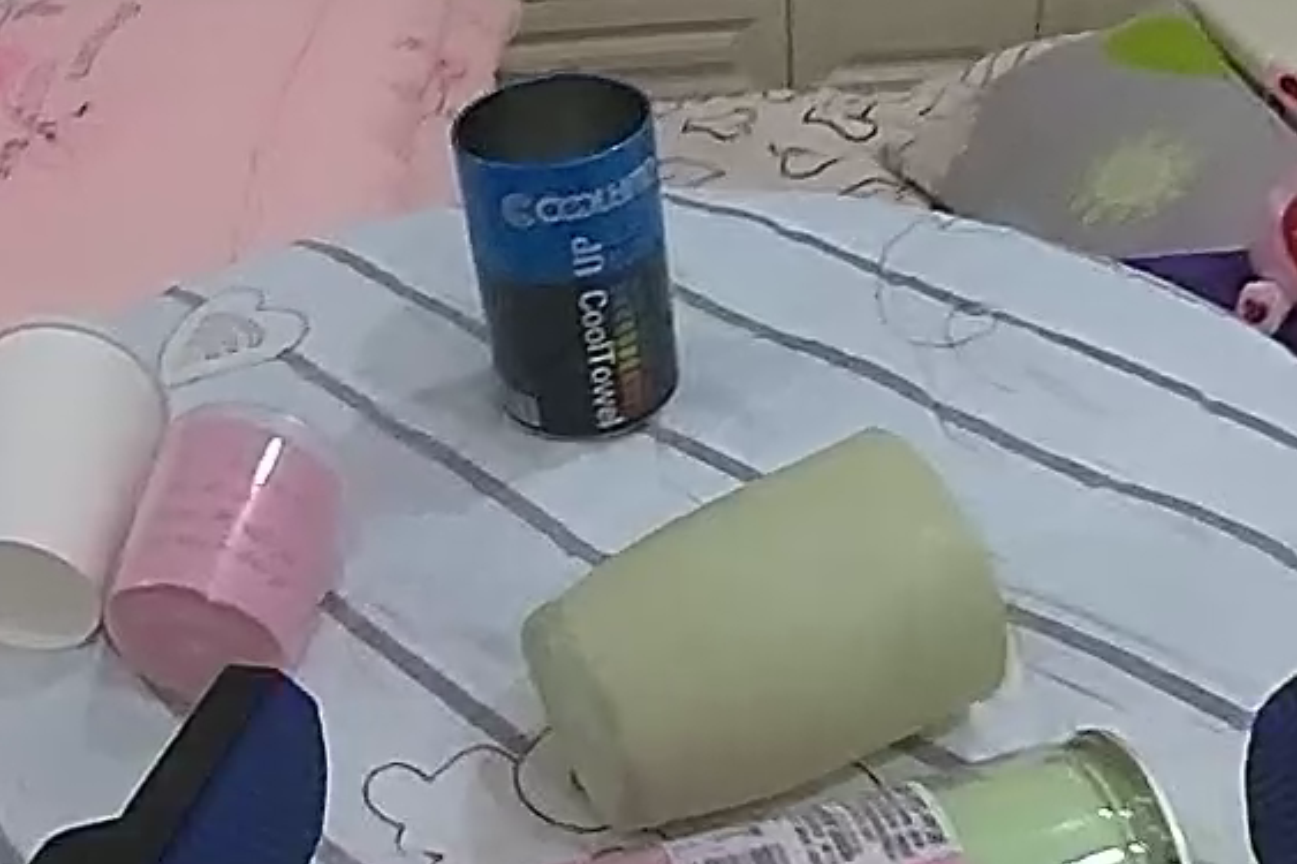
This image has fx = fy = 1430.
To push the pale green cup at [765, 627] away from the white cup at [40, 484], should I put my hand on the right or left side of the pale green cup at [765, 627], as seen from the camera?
left
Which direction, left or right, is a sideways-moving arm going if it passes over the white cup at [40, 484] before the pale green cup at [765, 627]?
right
